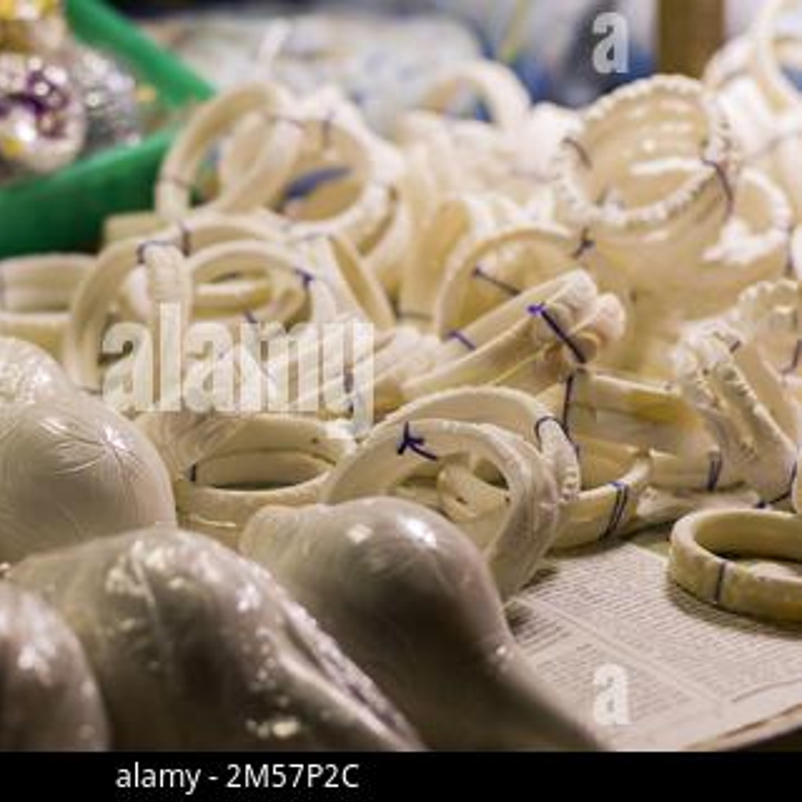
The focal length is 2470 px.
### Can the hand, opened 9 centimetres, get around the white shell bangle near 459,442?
yes

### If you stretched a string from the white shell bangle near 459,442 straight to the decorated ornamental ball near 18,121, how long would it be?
34.5 centimetres

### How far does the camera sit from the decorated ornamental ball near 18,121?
105.3 centimetres

